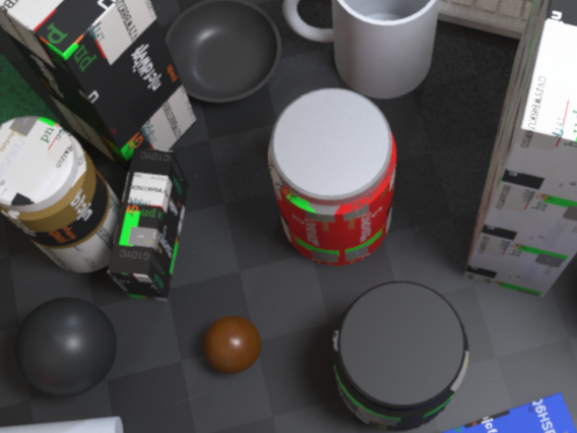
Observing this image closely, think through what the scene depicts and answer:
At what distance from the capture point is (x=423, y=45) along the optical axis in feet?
2.208

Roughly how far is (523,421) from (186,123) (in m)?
0.329

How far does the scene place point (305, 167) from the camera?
56.8 centimetres

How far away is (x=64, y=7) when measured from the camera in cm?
54.6

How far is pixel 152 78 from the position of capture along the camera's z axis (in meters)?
0.636

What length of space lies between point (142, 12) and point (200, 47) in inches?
7.02

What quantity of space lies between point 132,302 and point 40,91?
7.50 inches

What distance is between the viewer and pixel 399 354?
0.567 metres

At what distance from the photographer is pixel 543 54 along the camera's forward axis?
0.443 metres

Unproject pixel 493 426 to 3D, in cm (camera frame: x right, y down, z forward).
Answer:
(13.7, 14.0, 62.4)

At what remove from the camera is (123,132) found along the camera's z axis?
65.0cm

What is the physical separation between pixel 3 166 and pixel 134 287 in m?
0.133

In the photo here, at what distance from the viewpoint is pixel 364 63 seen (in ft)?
2.247

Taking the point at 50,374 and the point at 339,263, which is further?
the point at 339,263

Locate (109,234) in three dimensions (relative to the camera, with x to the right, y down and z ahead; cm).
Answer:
(-12.4, 1.2, 66.2)
